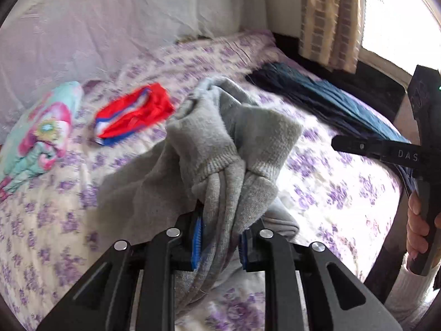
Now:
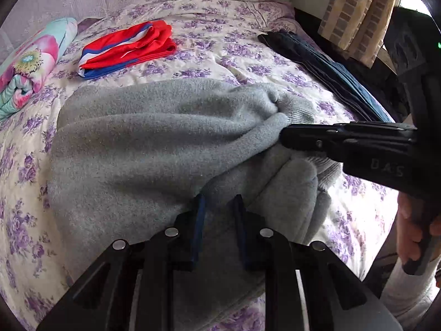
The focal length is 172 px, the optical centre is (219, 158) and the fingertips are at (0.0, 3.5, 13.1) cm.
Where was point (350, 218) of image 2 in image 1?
[335, 229]
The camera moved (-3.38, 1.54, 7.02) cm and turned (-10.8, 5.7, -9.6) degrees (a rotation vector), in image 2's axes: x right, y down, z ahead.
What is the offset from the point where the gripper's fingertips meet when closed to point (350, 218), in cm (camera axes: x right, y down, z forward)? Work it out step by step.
In image 1: (335, 229)
Lens distortion: too large to triangulate
Depth by eye ~ 16.8 cm
Right of the camera ~ 17.5 cm
Down from the camera ~ 7.9 cm
Offset = (right, down, depth) - fingertips = (17.5, 7.9, 16.8) - (0.0, 3.5, 13.1) = (17.5, 4.4, 3.7) cm
If I closed now, would that point be between the fingertips? no
